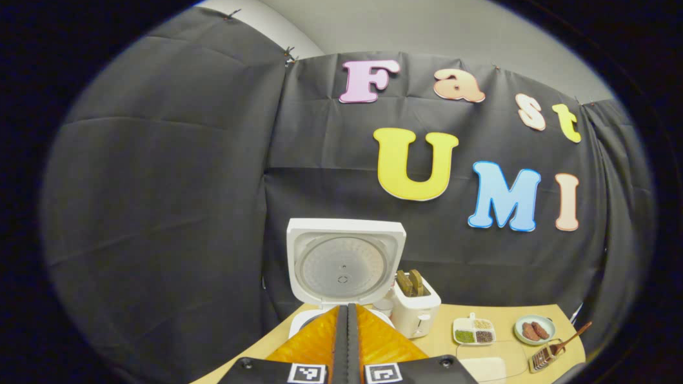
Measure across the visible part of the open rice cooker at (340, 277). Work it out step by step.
Actual size ≈ 25.2 cm
Opposite edges: (289, 277), (395, 277)
Size in pixels = 395 − 289 = 106 px
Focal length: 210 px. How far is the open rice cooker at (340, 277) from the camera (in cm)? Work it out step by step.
Depth = focal length × actual size ÷ size in pixels = 210 × 25.2 ÷ 106 = 49.9 cm
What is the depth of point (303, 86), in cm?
92.3
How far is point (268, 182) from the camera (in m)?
0.964
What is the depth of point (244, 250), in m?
0.861
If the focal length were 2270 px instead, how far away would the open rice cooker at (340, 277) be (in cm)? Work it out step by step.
Depth = focal length × actual size ÷ size in pixels = 2270 × 25.2 ÷ 106 = 539.7 cm
